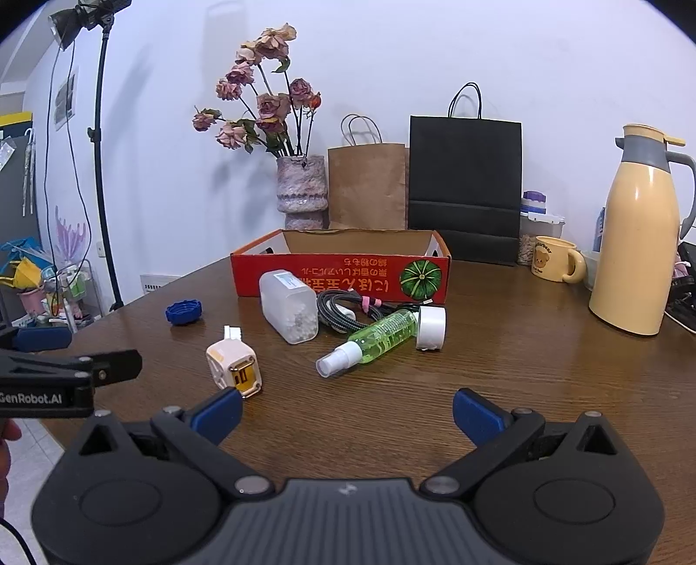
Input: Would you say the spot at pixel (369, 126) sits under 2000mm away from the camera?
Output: yes
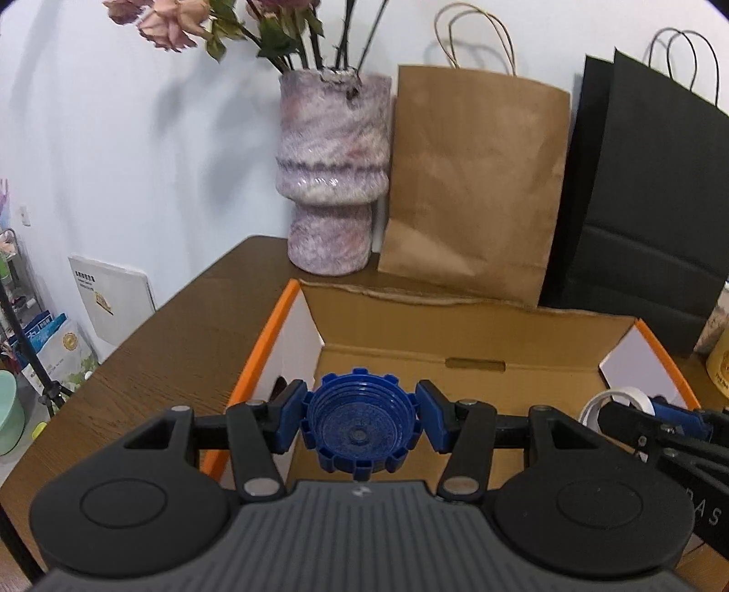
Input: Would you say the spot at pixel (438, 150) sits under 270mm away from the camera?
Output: no
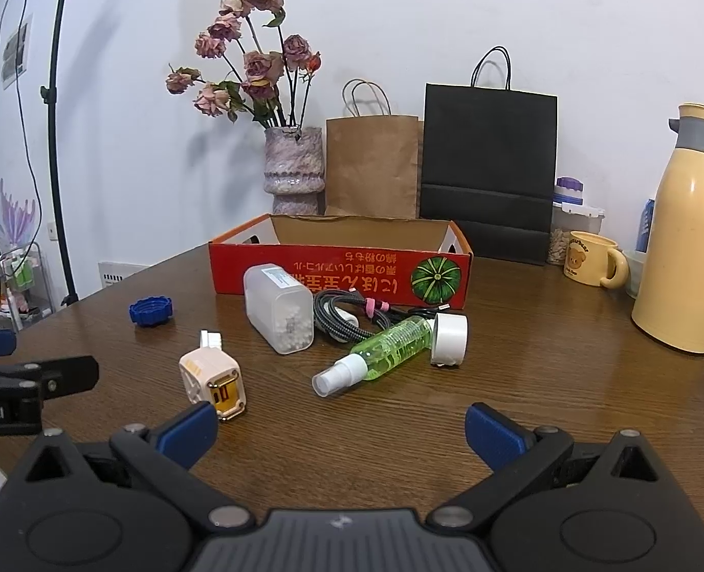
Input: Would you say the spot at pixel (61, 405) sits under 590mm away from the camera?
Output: yes
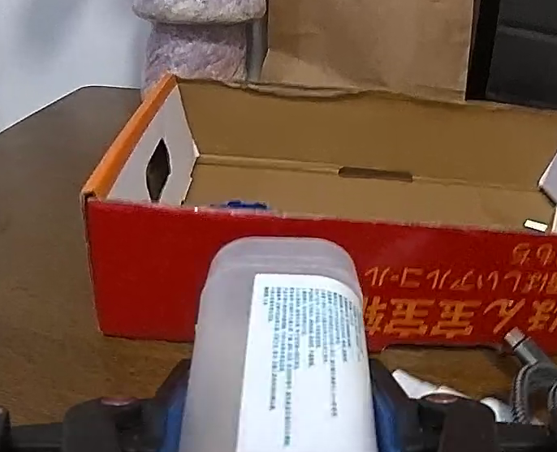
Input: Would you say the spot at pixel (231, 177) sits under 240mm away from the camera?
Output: no
